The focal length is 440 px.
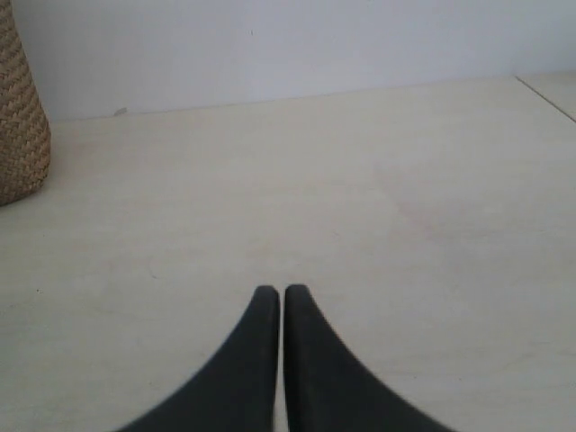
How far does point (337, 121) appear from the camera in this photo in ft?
1.967

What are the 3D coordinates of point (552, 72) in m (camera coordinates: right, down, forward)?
(0.400, -0.187, 0.674)

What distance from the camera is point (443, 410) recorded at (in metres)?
0.268

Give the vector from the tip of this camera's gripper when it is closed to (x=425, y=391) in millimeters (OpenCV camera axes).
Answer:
(87, 89, 158)

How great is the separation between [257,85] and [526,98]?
14.71 inches

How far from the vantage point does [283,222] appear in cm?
42.9

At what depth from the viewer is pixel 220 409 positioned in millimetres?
63

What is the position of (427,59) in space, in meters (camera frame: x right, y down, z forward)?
(0.207, -0.202, 0.658)

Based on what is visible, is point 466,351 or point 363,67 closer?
point 466,351

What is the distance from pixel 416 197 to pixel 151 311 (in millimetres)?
269

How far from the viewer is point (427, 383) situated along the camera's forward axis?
28.2 cm

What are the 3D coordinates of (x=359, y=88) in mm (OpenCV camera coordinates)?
(111, -165, 678)

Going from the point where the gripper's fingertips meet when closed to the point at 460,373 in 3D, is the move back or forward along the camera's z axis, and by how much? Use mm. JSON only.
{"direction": "forward", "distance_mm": 166}

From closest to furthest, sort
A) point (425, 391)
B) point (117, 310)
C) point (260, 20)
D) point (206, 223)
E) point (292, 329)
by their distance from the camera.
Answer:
point (292, 329) → point (425, 391) → point (117, 310) → point (206, 223) → point (260, 20)

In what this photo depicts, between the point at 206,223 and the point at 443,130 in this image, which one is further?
the point at 443,130

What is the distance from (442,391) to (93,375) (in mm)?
232

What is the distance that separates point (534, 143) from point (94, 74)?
0.584 metres

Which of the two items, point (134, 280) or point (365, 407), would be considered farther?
point (134, 280)

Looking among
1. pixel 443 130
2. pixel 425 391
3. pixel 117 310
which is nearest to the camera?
pixel 425 391

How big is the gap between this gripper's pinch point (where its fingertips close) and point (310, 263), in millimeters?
262

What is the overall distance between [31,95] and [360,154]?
0.376m

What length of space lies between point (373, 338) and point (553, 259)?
0.169 m

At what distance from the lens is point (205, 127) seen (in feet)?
2.041

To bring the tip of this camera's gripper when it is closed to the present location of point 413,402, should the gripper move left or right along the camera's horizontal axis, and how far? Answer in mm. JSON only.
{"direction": "right", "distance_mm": 78}

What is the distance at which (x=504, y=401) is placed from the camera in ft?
0.883

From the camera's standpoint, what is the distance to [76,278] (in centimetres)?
39.0

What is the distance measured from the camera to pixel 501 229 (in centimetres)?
39.5
